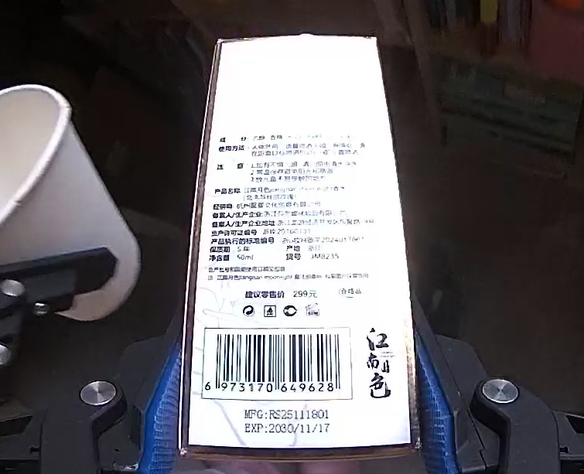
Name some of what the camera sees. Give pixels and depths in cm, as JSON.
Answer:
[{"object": "tall printed carton", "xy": [300, 239], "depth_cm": 9.7}]

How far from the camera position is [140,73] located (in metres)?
0.77

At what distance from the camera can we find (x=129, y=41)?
702 millimetres

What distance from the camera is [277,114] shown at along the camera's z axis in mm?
112

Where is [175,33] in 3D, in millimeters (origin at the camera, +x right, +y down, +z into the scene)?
(-176, -302, 650)

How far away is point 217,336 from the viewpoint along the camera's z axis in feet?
0.29

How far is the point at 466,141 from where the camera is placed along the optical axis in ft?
2.23

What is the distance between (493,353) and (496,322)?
0.05 metres

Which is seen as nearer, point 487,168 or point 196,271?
point 196,271

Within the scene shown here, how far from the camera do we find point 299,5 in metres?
0.47

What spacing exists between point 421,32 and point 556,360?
55.4 centimetres

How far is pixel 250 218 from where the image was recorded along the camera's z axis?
0.10 metres

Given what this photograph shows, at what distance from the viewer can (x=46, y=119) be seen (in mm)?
148

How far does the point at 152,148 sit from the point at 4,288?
0.76 m

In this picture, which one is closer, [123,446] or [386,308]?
[123,446]

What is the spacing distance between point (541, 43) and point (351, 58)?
312 mm

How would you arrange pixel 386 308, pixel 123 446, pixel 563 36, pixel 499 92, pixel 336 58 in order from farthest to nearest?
pixel 499 92
pixel 563 36
pixel 336 58
pixel 386 308
pixel 123 446

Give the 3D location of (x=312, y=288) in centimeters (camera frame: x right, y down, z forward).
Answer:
(0.4, 1.0, 9.3)
